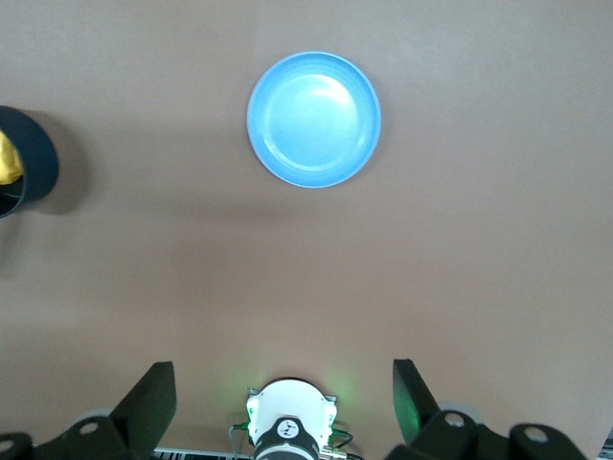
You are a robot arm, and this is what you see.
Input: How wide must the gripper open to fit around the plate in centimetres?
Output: 19.9
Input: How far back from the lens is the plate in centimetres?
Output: 56.1
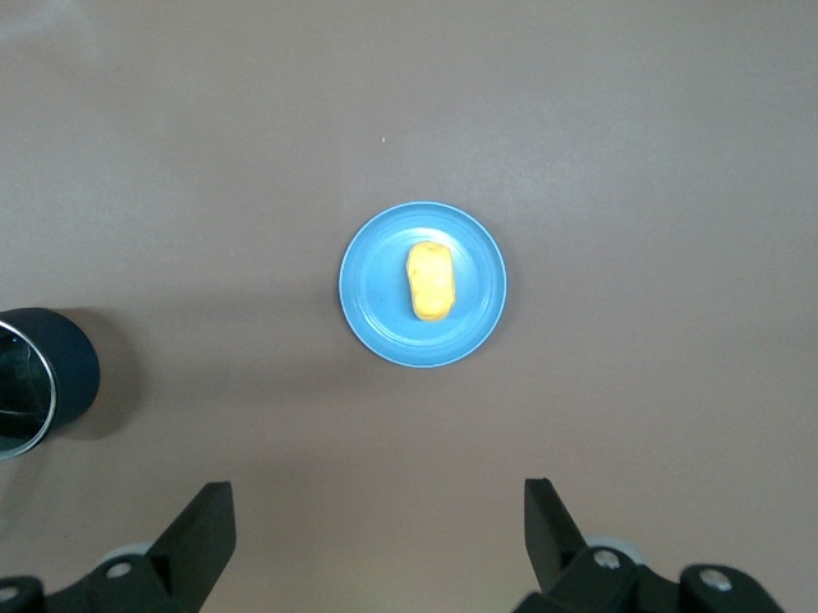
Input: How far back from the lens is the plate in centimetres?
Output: 59.9
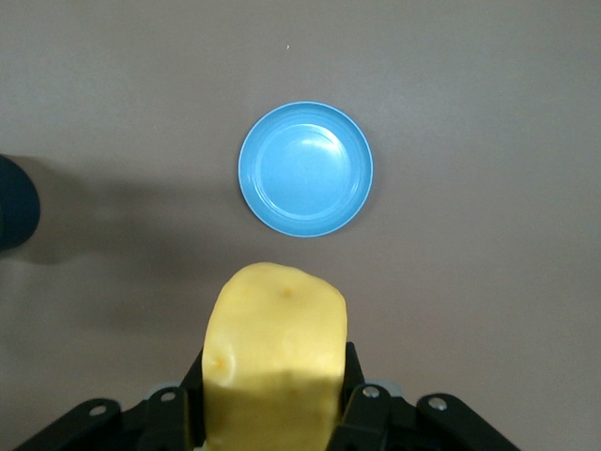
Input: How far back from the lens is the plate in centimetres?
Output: 54.4
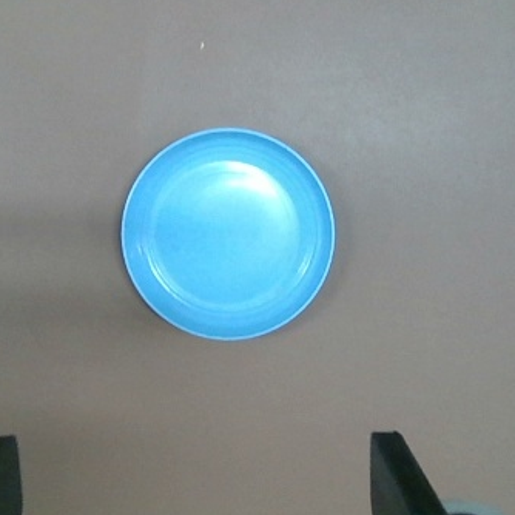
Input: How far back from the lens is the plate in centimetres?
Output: 56.5
